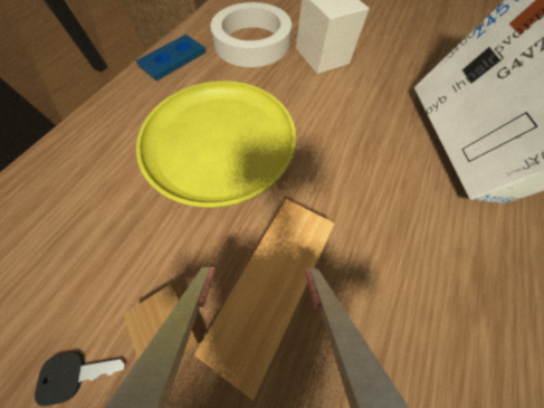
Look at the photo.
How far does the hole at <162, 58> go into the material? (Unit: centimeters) 0.6 cm.
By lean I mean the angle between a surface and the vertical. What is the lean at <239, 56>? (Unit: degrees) 0°.
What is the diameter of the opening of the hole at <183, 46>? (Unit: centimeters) 2.0 cm.
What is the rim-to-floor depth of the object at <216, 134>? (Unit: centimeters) 1.2 cm.
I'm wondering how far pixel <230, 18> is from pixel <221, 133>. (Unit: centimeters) 18.9 cm.
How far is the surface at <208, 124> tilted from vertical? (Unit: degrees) 90°.
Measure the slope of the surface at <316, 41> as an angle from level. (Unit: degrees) 90°.
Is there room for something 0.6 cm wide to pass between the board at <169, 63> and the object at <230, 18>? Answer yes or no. Yes.
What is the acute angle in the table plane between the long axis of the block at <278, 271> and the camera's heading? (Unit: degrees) 24°.
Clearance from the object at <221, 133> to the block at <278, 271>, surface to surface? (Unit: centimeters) 2.0 cm.
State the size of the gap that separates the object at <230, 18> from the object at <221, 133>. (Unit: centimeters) 4.9 cm.
